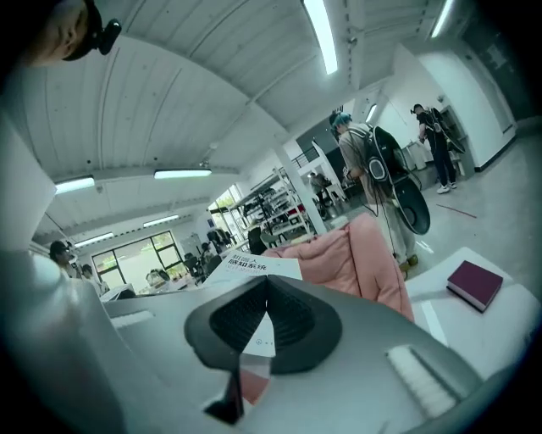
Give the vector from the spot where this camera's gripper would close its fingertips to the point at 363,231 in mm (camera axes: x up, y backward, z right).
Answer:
(-20, -353, 404)

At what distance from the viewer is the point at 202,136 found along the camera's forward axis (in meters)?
1.944

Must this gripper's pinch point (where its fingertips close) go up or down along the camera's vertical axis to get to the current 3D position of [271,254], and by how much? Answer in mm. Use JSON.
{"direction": "down", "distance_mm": 188}

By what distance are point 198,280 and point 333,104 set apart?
255.44 inches

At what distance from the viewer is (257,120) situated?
2208 mm

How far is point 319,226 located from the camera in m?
2.968

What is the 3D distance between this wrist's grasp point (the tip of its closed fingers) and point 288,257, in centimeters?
61.1

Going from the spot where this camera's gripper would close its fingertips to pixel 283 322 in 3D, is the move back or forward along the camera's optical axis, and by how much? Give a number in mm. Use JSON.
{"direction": "back", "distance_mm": 28}

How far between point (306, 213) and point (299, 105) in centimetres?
246.2

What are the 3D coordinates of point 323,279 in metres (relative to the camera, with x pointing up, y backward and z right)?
(-0.314, -0.553, 0.270)

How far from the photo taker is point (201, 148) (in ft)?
7.224

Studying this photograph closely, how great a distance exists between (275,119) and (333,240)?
2827mm

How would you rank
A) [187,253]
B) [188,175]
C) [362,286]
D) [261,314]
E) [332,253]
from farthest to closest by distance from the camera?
[187,253] → [188,175] → [332,253] → [362,286] → [261,314]

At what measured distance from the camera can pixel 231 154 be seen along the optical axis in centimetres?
295.2

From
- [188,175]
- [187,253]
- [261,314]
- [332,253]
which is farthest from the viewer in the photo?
[187,253]

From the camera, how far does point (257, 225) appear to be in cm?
328.8

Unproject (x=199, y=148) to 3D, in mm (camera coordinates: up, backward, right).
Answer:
(1287, -2182, -1346)

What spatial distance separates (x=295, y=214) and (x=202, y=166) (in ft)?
7.830

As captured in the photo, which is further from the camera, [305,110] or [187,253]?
[187,253]

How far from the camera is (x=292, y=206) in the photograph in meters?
2.788

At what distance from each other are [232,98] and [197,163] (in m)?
1.608

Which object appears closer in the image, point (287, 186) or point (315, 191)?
point (287, 186)

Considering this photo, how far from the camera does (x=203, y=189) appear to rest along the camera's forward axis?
3.877 metres

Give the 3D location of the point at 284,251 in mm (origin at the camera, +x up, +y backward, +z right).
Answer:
(-215, -726, 93)

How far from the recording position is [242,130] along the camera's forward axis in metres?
2.311

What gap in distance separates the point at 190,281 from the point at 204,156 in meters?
4.394
